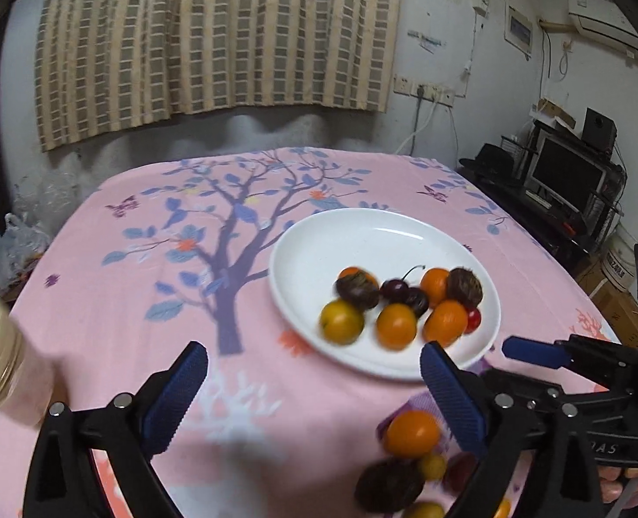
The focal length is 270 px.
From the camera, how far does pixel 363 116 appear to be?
1009mm

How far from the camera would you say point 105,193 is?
1.347 feet

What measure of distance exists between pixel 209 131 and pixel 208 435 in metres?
1.017

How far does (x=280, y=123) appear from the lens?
94.8cm

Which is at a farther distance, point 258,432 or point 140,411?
point 258,432

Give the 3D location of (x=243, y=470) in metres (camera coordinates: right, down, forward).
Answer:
(-0.052, 0.146, 0.138)

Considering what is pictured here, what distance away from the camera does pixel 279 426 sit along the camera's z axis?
16.8cm

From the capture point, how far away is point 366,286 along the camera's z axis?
213 mm

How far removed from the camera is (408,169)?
2.019 ft

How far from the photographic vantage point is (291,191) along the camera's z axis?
1.460 ft

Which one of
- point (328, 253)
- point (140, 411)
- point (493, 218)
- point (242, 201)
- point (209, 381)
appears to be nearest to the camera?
point (140, 411)

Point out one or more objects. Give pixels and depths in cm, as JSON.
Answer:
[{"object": "worktop", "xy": [141, 263], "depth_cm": 28.3}]

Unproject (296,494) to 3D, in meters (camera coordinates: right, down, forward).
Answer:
(-0.014, 0.157, 0.129)

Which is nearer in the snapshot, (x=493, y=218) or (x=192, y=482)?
(x=192, y=482)

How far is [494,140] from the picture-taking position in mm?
1149

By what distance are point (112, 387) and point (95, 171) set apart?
1093 mm

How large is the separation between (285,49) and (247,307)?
89.3 centimetres

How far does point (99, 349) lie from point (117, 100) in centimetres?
84.8
